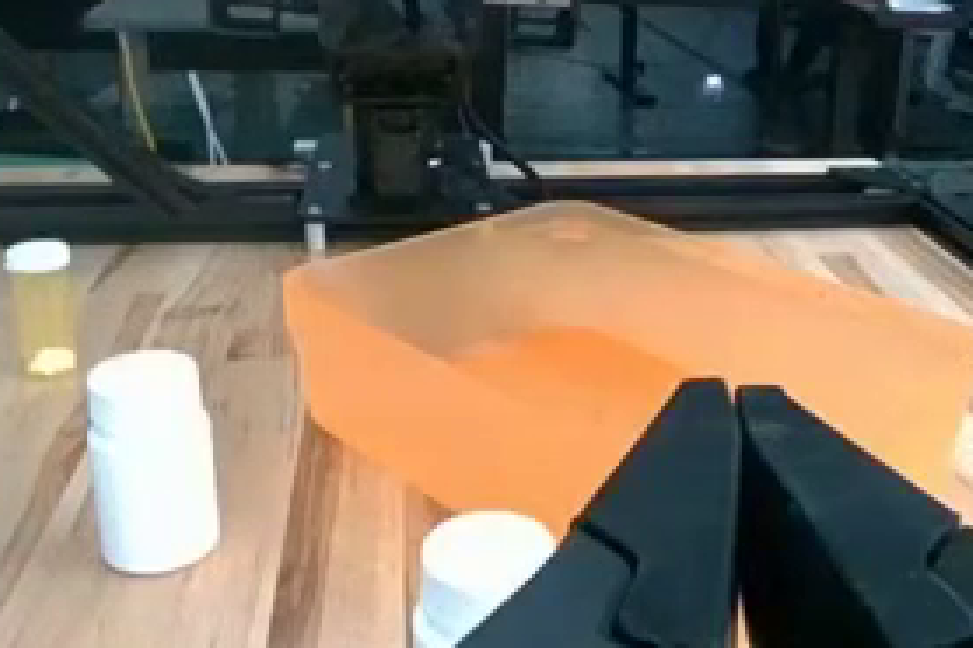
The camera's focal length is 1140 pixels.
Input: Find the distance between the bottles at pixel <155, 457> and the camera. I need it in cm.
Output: 39.3cm, roughly.
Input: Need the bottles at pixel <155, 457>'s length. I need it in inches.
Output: Approximately 3.1in.
